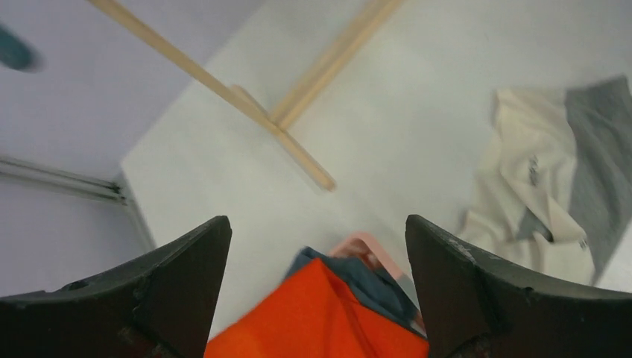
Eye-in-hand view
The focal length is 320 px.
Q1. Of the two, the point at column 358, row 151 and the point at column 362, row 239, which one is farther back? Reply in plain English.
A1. Between the point at column 358, row 151 and the point at column 362, row 239, the greater distance from the camera belongs to the point at column 358, row 151.

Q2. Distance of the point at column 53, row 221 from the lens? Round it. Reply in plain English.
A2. The point at column 53, row 221 sits 0.54 metres from the camera.

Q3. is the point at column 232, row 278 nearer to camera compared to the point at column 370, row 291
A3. no

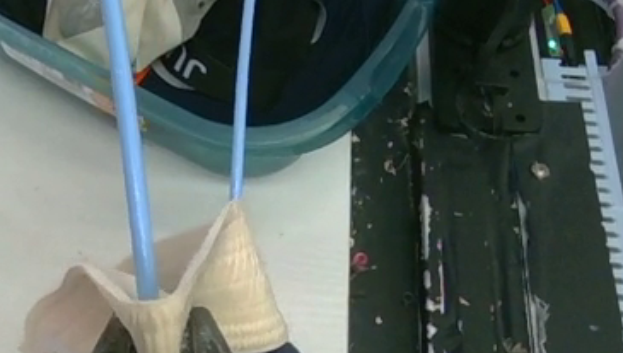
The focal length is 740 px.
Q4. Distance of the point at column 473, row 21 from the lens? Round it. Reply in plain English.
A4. The point at column 473, row 21 sits 0.55 metres from the camera.

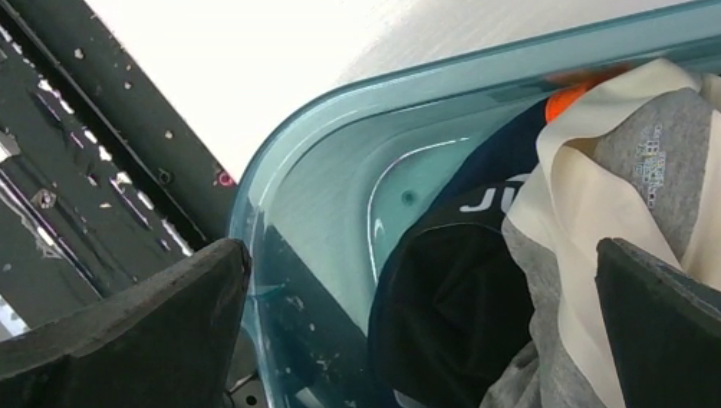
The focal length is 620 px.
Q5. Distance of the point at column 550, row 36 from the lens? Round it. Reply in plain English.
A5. The point at column 550, row 36 sits 0.21 metres from the camera.

